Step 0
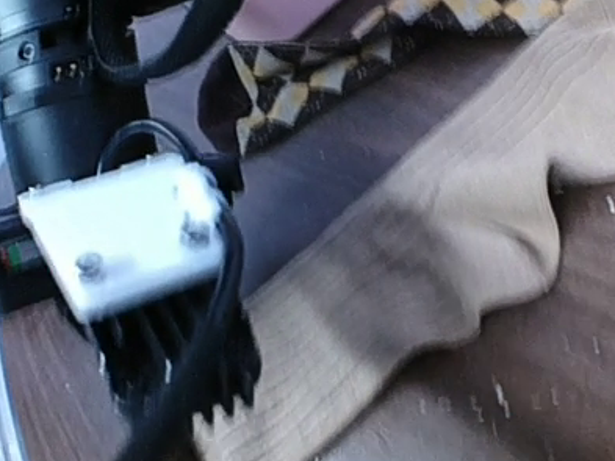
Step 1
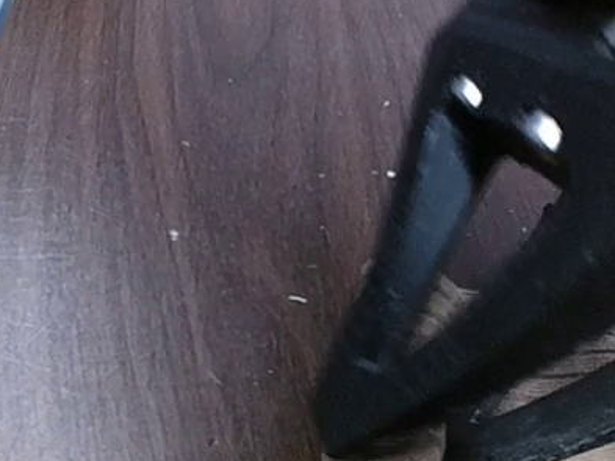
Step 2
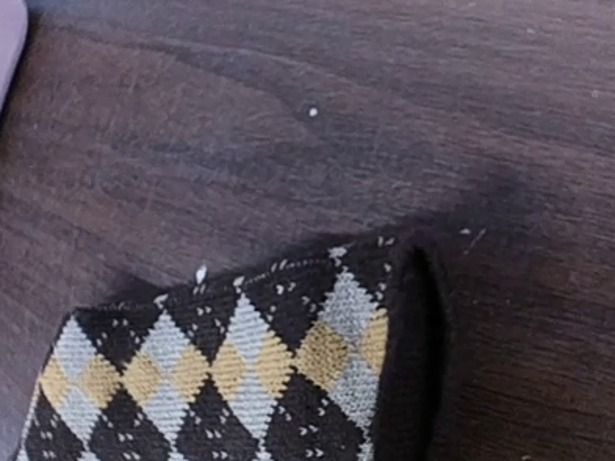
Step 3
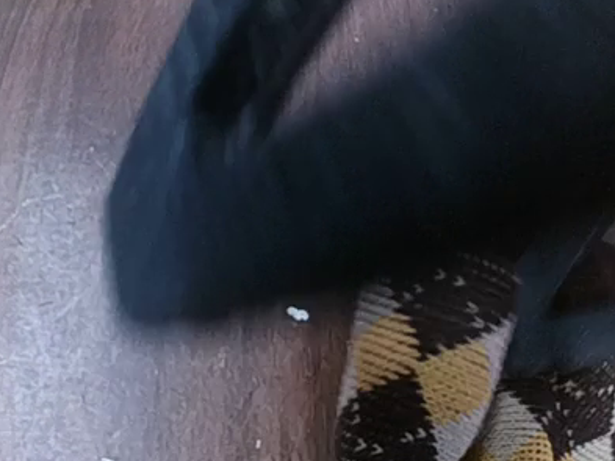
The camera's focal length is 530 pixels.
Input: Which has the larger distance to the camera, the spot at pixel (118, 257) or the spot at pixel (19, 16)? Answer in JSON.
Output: {"result": "spot at pixel (19, 16)"}
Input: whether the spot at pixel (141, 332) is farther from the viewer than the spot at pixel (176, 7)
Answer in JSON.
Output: {"result": false}
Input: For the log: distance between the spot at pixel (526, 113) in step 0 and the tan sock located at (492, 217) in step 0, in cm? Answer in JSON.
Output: {"result_cm": 4.9}
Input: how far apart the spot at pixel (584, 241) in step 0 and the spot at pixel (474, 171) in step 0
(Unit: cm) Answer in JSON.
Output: {"result_cm": 5.5}
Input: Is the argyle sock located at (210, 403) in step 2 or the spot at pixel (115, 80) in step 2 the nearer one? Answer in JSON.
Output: {"result": "argyle sock located at (210, 403) in step 2"}
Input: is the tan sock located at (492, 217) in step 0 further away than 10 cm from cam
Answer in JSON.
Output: {"result": true}
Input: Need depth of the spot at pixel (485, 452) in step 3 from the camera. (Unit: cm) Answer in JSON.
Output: {"result_cm": 9.6}
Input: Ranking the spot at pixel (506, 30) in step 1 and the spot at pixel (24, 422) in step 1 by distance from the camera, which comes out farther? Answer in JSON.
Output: {"result": "spot at pixel (24, 422) in step 1"}
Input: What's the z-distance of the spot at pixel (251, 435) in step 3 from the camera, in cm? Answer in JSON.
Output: {"result_cm": 10.3}
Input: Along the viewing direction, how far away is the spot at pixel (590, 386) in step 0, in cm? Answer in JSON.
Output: {"result_cm": 13.2}
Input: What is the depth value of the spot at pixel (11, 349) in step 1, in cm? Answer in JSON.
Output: {"result_cm": 10.4}
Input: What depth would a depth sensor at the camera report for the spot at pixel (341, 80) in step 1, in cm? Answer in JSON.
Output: {"result_cm": 16.9}
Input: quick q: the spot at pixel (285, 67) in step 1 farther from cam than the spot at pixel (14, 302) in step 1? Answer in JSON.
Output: {"result": true}
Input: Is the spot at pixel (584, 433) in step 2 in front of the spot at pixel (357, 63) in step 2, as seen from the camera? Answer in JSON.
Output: {"result": true}
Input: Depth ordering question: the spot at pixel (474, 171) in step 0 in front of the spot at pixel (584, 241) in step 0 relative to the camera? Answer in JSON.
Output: {"result": false}
